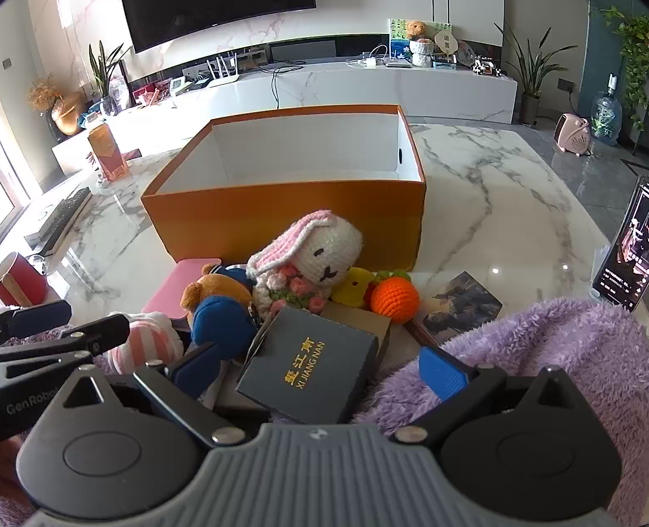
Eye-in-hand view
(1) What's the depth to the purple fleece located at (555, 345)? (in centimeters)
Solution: about 14.6 cm
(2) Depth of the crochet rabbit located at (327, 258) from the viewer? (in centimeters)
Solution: about 25.0 cm
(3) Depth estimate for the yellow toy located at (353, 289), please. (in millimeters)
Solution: about 309 mm
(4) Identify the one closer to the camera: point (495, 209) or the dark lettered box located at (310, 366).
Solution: the dark lettered box located at (310, 366)
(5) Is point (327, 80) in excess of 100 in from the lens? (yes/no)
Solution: no
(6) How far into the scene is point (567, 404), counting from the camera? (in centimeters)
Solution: about 6.0 cm
